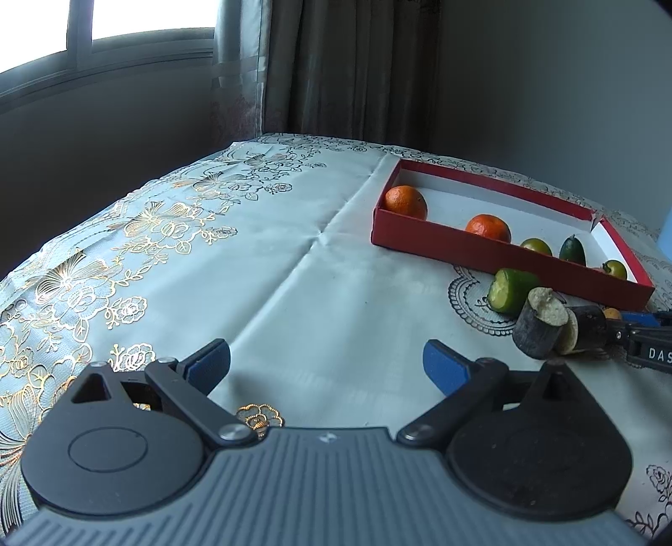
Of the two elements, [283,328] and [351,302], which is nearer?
[283,328]

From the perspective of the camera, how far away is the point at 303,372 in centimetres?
16.0

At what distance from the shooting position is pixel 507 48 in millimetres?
837

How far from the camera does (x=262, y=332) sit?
183 mm

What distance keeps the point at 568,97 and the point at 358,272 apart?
3.911 ft

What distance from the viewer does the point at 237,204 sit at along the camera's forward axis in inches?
12.95

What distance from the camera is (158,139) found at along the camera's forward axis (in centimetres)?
66.3

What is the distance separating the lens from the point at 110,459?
4.2 centimetres

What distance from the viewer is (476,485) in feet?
0.129

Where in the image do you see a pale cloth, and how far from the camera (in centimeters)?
(293,273), 23.3 centimeters

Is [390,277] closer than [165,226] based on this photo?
Yes

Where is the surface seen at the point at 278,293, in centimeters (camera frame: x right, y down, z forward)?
(-3.4, 1.8, 21.4)

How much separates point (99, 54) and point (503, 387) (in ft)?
2.871

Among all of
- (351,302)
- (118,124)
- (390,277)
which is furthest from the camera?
(118,124)

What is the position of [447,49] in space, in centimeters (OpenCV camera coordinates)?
(49.4, -90.1, 99.9)

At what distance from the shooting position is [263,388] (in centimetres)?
14.9

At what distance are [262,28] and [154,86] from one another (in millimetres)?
299

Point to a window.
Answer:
[139,21]

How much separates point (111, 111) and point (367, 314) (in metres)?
0.757
